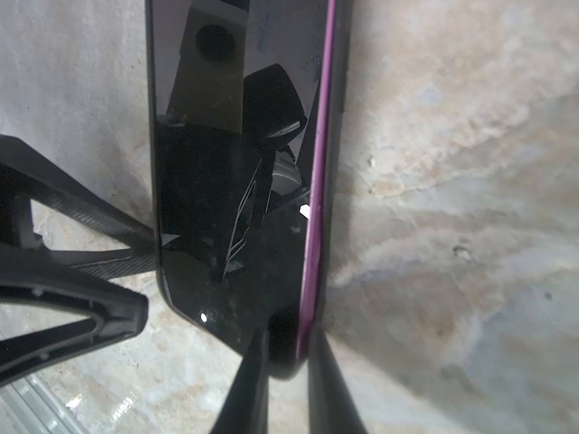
[request] Is the arm lined up on the purple strip at x=322, y=141, give or take 1 in?
(A) No
(B) Yes
[reply] (A) No
[request] How far ahead of the fingertips, in the direction they point, is the purple strip at x=322, y=141?
[reply] 0.7 in
